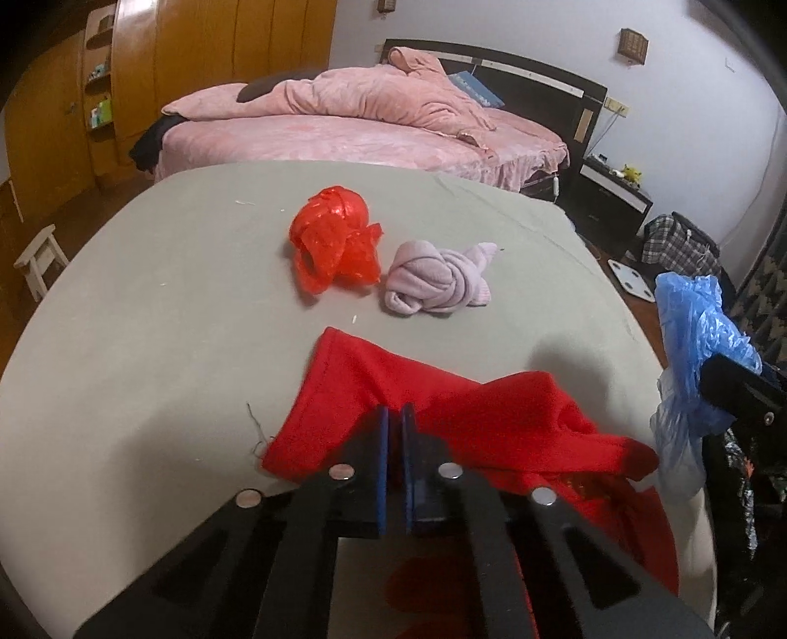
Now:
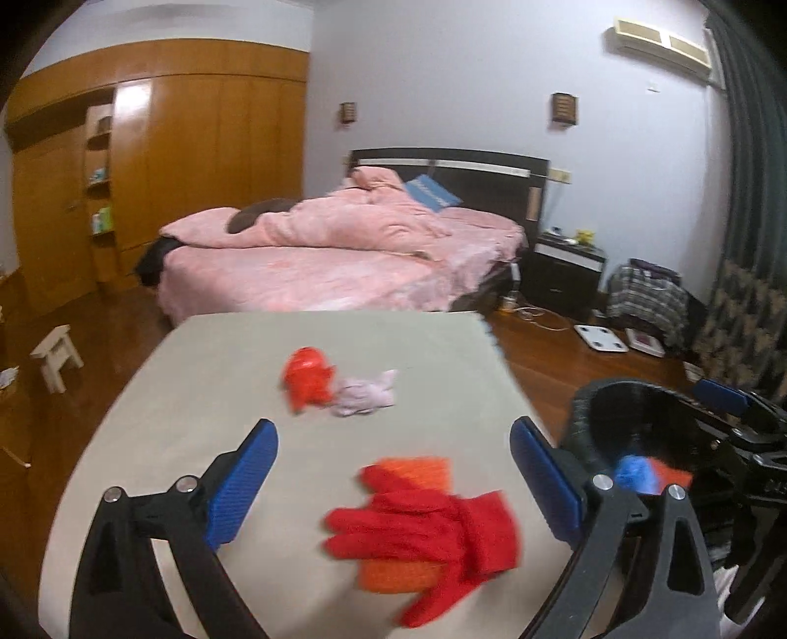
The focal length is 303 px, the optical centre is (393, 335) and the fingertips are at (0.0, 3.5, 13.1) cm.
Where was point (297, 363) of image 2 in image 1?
[318, 209]
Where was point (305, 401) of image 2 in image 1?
[328, 279]
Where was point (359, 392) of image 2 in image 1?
[439, 270]
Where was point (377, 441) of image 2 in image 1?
[479, 367]
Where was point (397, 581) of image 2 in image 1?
out of view
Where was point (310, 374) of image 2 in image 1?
[340, 229]
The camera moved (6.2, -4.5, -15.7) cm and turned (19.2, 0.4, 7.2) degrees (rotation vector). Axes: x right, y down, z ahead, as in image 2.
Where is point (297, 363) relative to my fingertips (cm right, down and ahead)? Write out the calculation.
Same point in image 1: (318, 209)
Lens distortion: too large to triangulate
Depth by eye: about 34.7 cm
Right of the camera: about -11.4 cm
Down from the camera: about 3.4 cm
Offset = (right, down, depth) - fingertips = (-11.4, 3.4, 34.7) - (0.0, 3.5, 13.1) = (-11.4, -0.1, 21.6) cm
Would closing now pinch that exact spot? no
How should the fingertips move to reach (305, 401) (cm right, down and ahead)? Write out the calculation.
Same point in image 1: (328, 279)
Lens distortion: too large to triangulate
Depth by eye: about 32.0 cm
Right of the camera: about -9.8 cm
Down from the camera: about 7.4 cm
Offset = (right, down, depth) - fingertips = (-9.8, 7.4, 32.0) - (0.0, 3.5, 13.1) = (-9.8, 3.9, 18.9) cm
Would closing now pinch that exact spot? no
